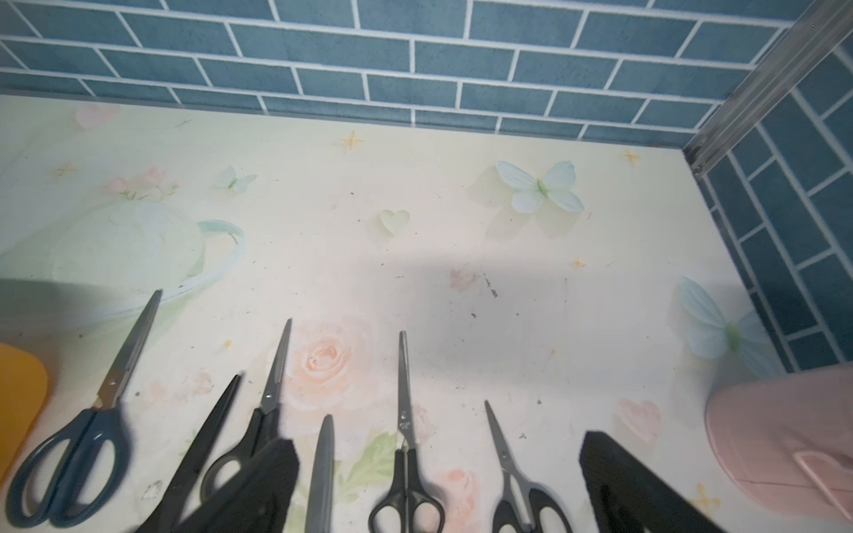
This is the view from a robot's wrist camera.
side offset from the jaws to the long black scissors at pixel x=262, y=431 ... 13.4cm to the left
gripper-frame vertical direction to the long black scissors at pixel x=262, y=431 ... down
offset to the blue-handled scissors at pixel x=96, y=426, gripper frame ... 25.9cm to the left, 11.4cm down and 9.3cm forward
